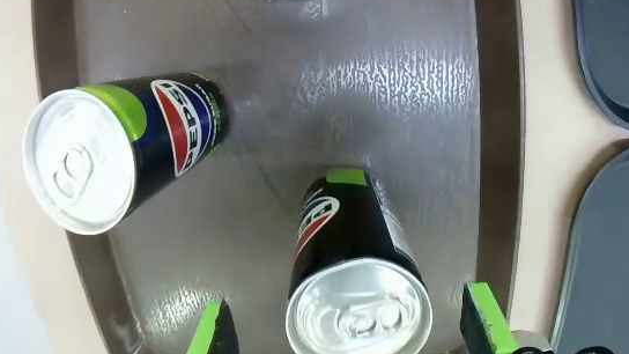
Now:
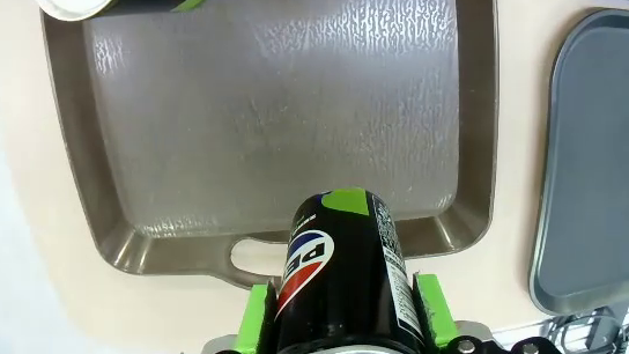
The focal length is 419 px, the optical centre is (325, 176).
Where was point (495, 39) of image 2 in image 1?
[521, 197]
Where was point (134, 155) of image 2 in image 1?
[150, 288]
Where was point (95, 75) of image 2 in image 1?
hidden
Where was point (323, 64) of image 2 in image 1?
hidden
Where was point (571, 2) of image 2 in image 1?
[601, 138]
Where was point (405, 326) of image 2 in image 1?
on the gripper
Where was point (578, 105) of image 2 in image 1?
[599, 242]
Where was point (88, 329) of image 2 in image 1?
out of view
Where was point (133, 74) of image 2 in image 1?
[146, 213]
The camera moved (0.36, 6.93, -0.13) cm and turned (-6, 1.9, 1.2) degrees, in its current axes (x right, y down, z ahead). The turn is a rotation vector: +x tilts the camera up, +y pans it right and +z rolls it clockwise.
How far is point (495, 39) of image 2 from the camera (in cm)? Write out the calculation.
Same point in image 1: (521, 197)
Lens distortion: too large to triangulate
Depth ≈ 23.3 cm
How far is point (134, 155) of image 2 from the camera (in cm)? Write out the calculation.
Same point in image 1: (150, 288)
Lens distortion: too large to triangulate
Depth ≈ 28.2 cm
